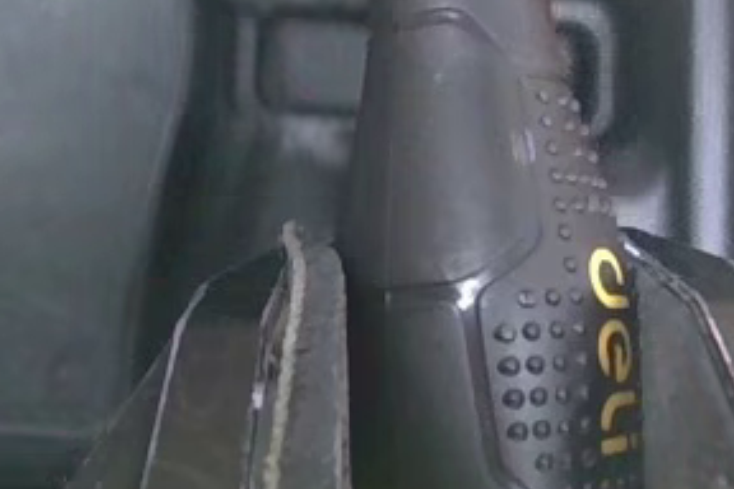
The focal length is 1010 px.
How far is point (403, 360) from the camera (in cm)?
7.9
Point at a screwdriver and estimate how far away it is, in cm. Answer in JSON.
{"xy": [490, 314], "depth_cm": 7.8}
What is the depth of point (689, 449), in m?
0.071
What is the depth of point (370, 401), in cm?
8.1
